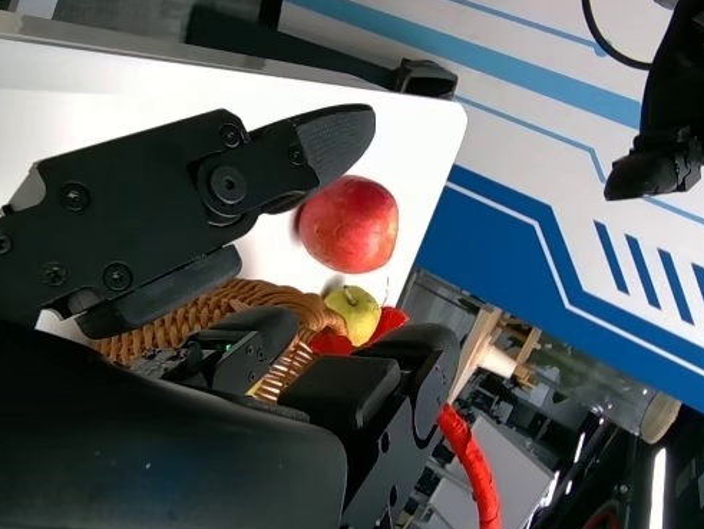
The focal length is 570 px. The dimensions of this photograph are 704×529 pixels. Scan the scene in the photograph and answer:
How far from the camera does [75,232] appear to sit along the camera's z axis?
69 mm

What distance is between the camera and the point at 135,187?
0.246 ft

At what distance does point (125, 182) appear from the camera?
74mm

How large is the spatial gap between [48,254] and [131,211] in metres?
0.012

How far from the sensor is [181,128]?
3.17 inches

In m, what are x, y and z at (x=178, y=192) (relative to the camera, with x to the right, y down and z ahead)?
(-0.024, -0.010, 0.080)

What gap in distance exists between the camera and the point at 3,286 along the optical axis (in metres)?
0.063

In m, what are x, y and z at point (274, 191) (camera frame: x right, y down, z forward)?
(-0.012, -0.012, 0.091)

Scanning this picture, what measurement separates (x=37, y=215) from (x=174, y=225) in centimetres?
1.8

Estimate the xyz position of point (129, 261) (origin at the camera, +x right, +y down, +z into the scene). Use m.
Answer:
(-0.029, 0.000, 0.075)

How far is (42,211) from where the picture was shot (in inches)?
2.61

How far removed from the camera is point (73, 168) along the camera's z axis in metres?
0.070

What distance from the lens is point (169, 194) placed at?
0.079 m

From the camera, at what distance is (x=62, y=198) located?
68 mm
